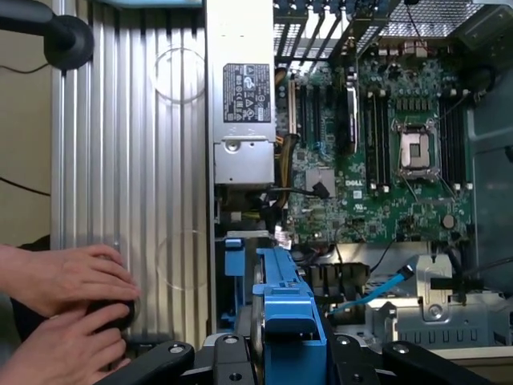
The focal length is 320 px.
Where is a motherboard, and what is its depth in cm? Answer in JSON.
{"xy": [393, 168], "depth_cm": 49.3}
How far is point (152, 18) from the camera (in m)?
0.503
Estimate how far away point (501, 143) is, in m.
0.443
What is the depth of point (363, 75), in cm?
49.6
